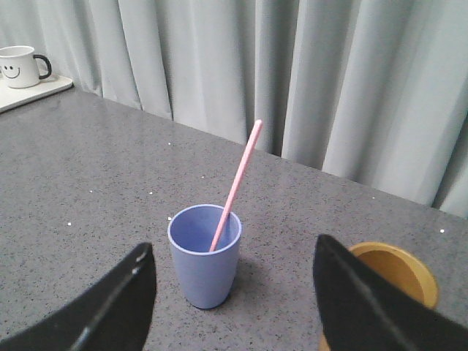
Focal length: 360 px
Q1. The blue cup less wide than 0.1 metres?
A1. yes

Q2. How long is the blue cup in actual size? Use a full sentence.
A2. Tip to tip, the blue cup measures about 0.116 metres.

